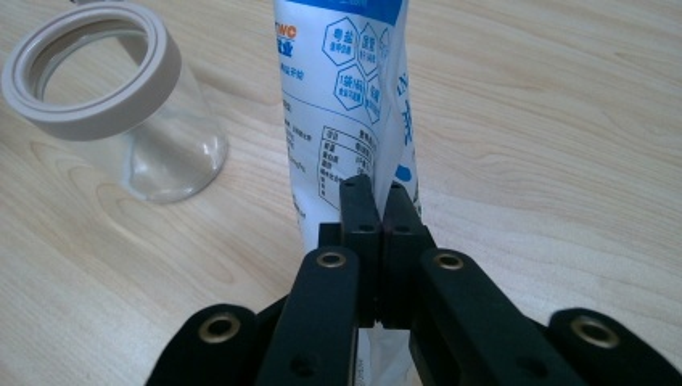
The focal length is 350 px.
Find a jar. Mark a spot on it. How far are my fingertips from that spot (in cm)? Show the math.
Where the fingertips would meet: at (368, 213), depth ≈ 11.2 cm
Jar: at (140, 127), depth ≈ 17.1 cm
Ahead = object depth - fingertip depth = 17.1 - 11.2 = 5.9 cm
Right of the fingertips ≈ -10.7 cm
Down from the fingertips ≈ -3.9 cm
Distance = sqrt(ahead^2 + right^2 + down^2) = sqrt(5.9^2 + (-10.7)^2 + (-3.9)^2) = 12.8 cm
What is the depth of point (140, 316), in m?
0.204
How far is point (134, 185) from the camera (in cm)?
21.2
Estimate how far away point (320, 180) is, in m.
0.133
